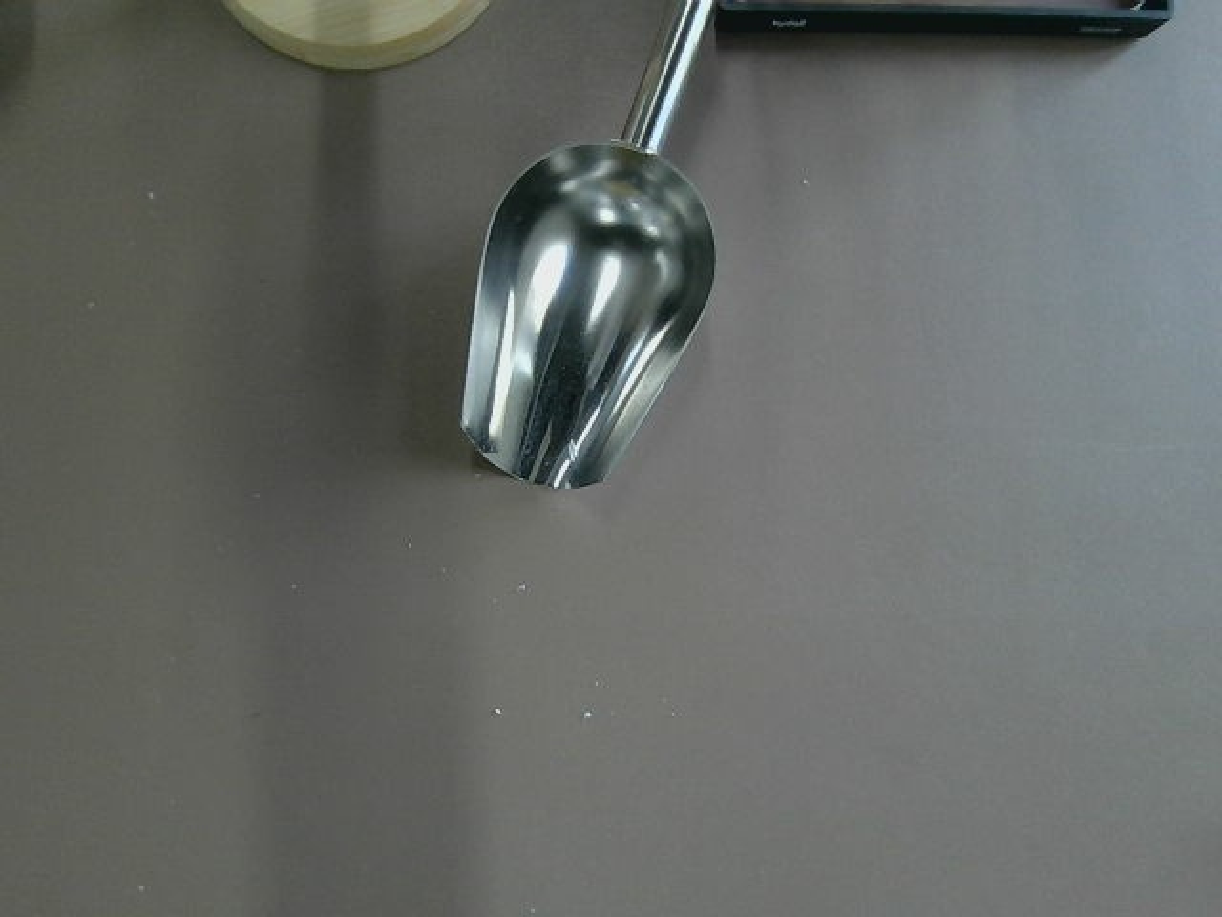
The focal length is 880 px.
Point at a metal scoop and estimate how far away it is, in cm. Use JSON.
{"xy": [583, 363], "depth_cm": 38.0}
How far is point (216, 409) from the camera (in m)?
0.398
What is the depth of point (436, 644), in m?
0.393
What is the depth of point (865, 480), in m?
0.402
